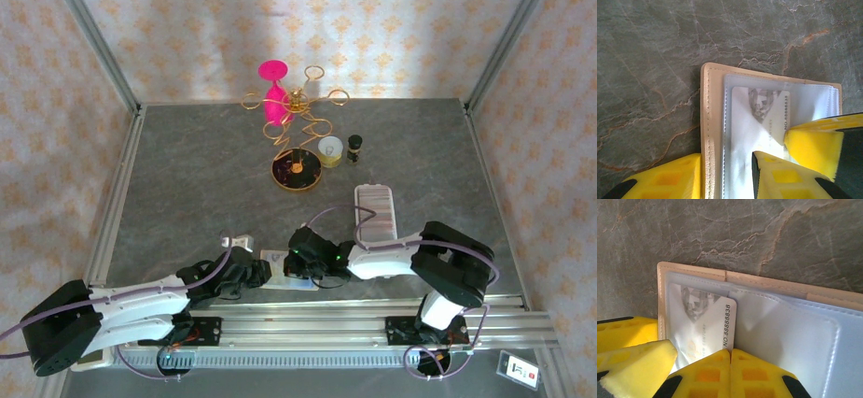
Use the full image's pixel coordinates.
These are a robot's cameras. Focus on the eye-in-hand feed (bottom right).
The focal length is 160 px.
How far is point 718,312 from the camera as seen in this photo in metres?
0.092

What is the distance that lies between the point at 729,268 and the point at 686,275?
0.031 metres

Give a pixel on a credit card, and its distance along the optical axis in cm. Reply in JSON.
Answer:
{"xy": [709, 323], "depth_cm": 9.7}

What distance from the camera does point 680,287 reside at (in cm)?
10.8

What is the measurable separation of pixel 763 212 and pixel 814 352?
67 mm

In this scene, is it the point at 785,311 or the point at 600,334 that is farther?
the point at 600,334

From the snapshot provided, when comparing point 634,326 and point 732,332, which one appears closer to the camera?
point 732,332

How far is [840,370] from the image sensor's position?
2.54 inches

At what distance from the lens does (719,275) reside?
0.094 meters

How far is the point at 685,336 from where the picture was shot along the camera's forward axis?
4.45 inches

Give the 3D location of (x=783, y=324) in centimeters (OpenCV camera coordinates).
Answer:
(2.4, 1.2, 7.5)

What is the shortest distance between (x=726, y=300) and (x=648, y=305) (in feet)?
0.331

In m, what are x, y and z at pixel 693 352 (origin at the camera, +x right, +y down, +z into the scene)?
(-0.026, 0.038, 0.111)

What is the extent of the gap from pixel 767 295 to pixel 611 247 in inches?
7.62

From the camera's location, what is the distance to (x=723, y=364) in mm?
73

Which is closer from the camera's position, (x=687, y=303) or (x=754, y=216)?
(x=754, y=216)

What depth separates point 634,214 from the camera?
142 millimetres

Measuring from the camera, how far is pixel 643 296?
0.158 meters
